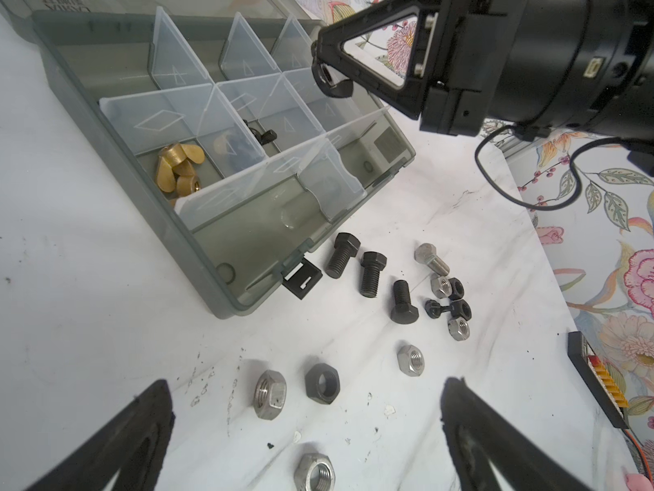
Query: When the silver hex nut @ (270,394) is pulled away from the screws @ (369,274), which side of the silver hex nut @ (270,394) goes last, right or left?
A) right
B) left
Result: A
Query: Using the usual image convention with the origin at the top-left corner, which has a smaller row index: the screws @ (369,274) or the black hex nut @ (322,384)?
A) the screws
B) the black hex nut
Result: A
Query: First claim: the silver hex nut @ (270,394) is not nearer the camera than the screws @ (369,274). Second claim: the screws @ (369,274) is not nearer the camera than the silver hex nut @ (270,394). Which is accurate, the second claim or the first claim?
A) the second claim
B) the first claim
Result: A
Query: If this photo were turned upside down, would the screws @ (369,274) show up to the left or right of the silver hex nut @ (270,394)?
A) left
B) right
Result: A
